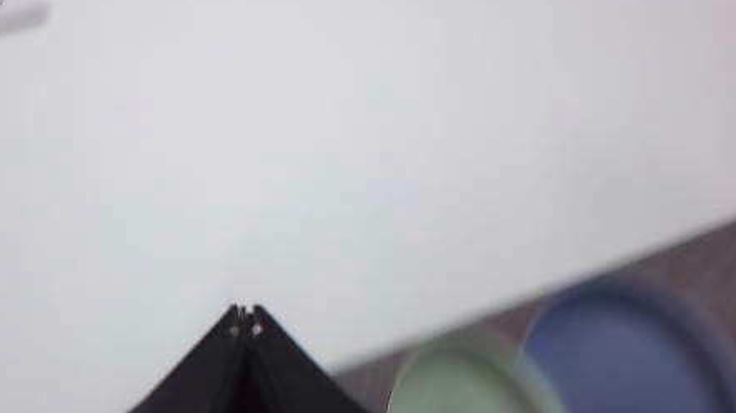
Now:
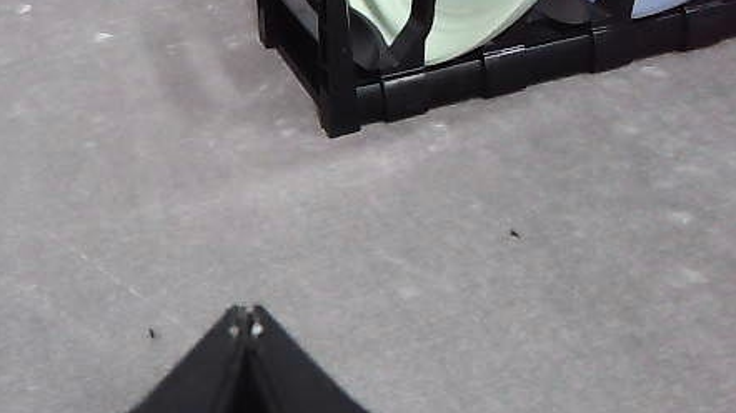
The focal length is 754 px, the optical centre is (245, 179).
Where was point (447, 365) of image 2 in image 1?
out of view
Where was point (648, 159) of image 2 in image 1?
out of view
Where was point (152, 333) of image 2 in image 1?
out of view
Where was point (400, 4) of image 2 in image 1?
out of view
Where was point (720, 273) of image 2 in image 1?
out of view
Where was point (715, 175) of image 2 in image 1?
out of view
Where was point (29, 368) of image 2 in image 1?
out of view
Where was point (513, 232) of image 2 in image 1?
out of view
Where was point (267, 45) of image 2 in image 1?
out of view
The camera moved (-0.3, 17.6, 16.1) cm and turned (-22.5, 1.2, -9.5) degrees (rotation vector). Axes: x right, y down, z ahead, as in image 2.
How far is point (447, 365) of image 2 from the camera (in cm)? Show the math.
Same point in image 1: out of view, so can't triangulate
Depth by eye ≈ 25.0 cm
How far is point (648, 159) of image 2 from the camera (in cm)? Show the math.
Same point in image 1: out of view, so can't triangulate
Depth by eye ≈ 33.0 cm
